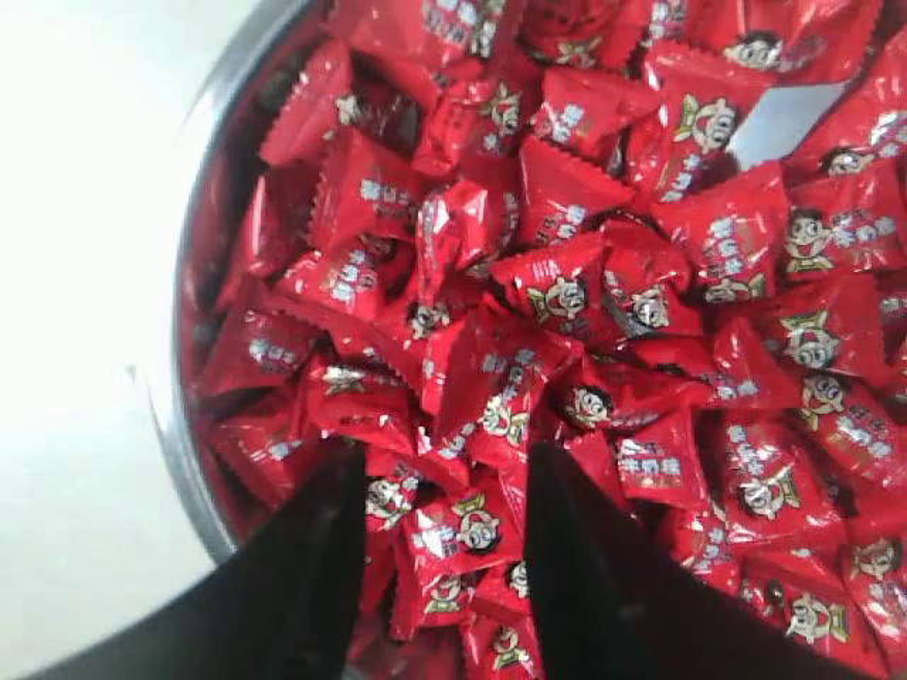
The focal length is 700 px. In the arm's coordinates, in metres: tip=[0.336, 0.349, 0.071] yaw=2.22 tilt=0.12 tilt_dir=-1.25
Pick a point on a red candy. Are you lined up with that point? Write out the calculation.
Red candy: at (729, 227)
Spot straight below the gripper: (463, 405)
Gap right in the image ≈ 0.062 m
Gap up in the image ≈ 0.035 m
Image right, in the arm's axes = (cos(yaw), sin(yaw)) = (cos(2.22), sin(2.22)) = (-0.605, 0.797)
Image up, in the arm's axes = (-sin(yaw), cos(yaw)) = (-0.797, -0.605)
Move = gap right * image right + gap up * image up = 0.062 * (-0.605, 0.797) + 0.035 * (-0.797, -0.605) = (-0.065, 0.028) m
Target = tip + move = (0.336, 0.349) + (-0.065, 0.028) = (0.271, 0.377) m
Distance to move = sqrt((-0.065)^2 + 0.028^2) = 0.071 m
Lined up (within 0.02 m)? 0.071 >= 0.02, so no
